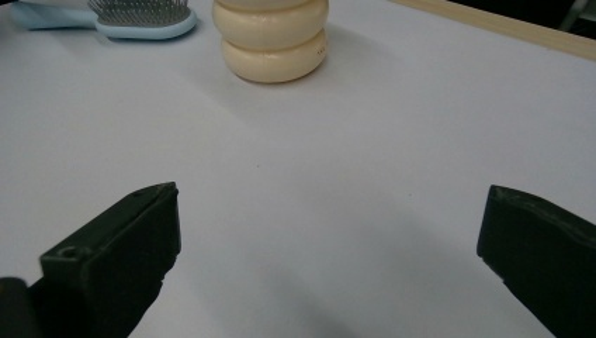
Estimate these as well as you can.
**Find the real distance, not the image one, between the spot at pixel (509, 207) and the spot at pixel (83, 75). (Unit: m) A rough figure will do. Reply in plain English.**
As the crow flies, the spot at pixel (509, 207) to the spot at pixel (83, 75) is 0.38m.

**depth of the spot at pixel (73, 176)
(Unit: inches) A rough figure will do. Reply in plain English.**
Relative to the camera, the spot at pixel (73, 176) sits at a depth of 9in.

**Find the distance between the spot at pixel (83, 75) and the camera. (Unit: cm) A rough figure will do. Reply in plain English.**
From where the picture was taken, the spot at pixel (83, 75) is about 32cm away.

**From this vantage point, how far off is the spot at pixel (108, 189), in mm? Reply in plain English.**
The spot at pixel (108, 189) has a depth from the camera of 215mm.

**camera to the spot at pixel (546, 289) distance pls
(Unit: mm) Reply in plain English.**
Measured from the camera, the spot at pixel (546, 289) is 70mm away.

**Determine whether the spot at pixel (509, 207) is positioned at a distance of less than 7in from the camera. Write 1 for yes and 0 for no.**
1

